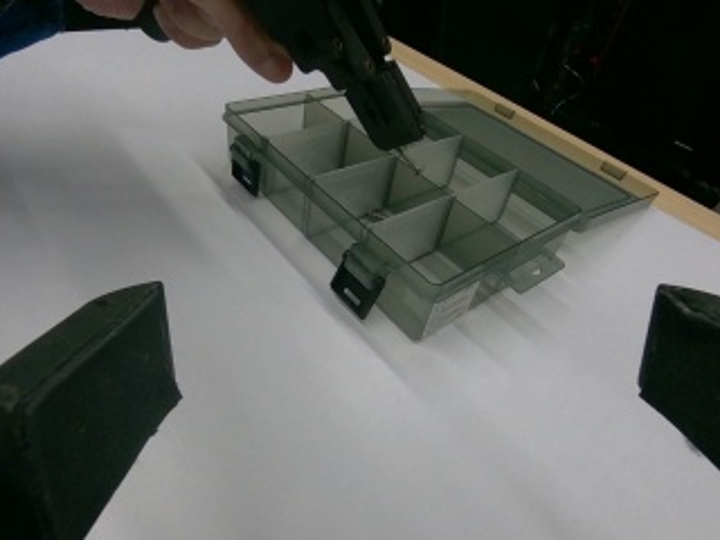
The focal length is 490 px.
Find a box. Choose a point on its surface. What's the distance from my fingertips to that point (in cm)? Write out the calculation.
Where the fingertips would meet: at (402, 297), depth ≈ 11.2 cm
Box: at (439, 219), depth ≈ 27.9 cm
Forward = object depth − fingertip depth = 27.9 − 11.2 = 16.7 cm
Right of the fingertips ≈ 3.5 cm
Down from the fingertips ≈ -3.5 cm
Total distance = √(forward² + right² + down²) = √(16.7² + 3.5² + (-3.5)²) = 17.4 cm
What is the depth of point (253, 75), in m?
0.457
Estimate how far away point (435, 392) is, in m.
0.224
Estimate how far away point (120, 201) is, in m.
0.291
